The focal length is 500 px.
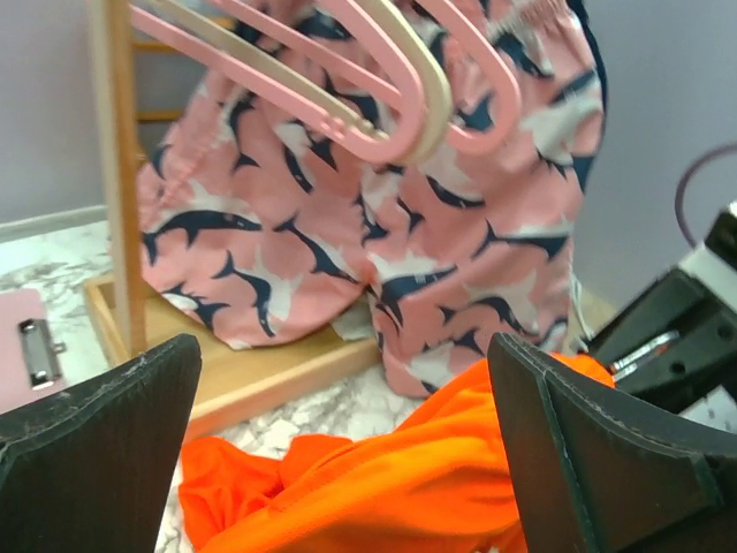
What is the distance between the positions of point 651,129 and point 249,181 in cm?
61.2

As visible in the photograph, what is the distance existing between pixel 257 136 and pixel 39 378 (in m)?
0.38

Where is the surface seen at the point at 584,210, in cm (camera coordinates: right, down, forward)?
(38.2, -11.7, 87.8)

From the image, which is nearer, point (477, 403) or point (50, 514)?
point (50, 514)

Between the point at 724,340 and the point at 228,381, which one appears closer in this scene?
the point at 724,340

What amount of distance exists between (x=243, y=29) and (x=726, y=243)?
1.758ft

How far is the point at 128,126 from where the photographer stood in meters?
0.38

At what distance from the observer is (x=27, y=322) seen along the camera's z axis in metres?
0.59

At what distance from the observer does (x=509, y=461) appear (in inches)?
5.05

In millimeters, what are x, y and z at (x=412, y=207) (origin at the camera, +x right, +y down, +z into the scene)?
(52, -80, 588)

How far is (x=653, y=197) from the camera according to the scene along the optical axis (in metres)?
0.79

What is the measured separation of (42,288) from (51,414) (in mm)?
664

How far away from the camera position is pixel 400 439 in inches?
9.67

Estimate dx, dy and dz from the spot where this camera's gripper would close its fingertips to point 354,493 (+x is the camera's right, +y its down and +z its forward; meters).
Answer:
(0.000, 0.078, 0.075)

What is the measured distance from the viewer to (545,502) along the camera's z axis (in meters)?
0.10

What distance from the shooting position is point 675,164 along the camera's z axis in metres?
0.75

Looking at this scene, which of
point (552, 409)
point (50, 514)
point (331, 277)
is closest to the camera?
point (50, 514)

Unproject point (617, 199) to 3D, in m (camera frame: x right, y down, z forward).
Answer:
(0.419, -0.129, 0.831)

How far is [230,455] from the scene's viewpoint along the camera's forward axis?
1.694ft

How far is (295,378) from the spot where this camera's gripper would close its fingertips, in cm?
45.5

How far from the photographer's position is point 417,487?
233 mm

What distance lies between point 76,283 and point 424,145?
54.0cm

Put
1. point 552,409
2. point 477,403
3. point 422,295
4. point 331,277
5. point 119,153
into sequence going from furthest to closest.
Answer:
1. point 331,277
2. point 422,295
3. point 119,153
4. point 477,403
5. point 552,409

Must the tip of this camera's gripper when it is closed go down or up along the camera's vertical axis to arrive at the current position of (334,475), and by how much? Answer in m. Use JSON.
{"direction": "down", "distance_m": 0.075}

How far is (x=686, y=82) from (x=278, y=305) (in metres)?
0.66

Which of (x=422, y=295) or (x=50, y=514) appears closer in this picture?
(x=50, y=514)

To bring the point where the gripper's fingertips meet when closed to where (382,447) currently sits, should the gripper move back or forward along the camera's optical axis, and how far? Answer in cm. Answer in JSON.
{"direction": "forward", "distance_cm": 9.6}
